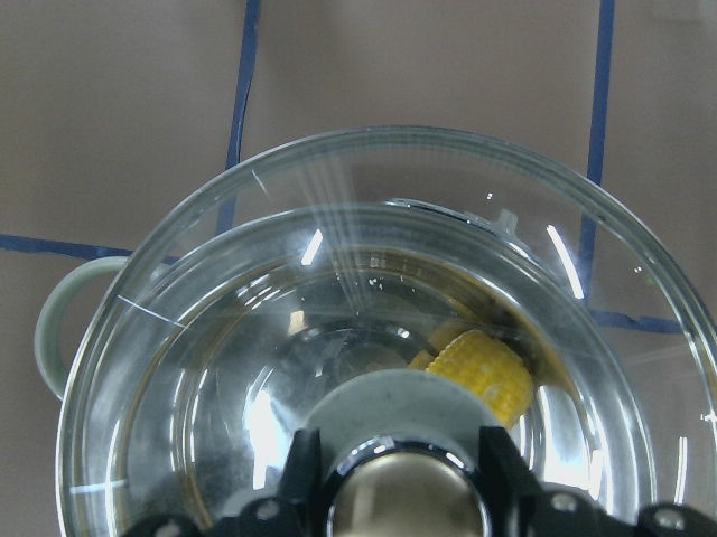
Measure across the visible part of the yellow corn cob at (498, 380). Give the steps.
Actual size ~ 4.9 cm
Edges: (448, 344), (530, 403)
Size in the image = sqrt((530 - 448)**2 + (403 - 344)**2) = 101 px
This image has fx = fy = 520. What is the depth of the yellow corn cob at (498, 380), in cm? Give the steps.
Distance from the camera = focal length * actual size / size in the image = 520 * 4.9 / 101 = 25.2 cm
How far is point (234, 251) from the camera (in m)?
0.22
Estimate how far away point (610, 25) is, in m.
0.35
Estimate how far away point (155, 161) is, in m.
0.35
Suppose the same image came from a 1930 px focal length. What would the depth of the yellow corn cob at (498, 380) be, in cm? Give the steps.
Distance from the camera = focal length * actual size / size in the image = 1930 * 4.9 / 101 = 93.6 cm
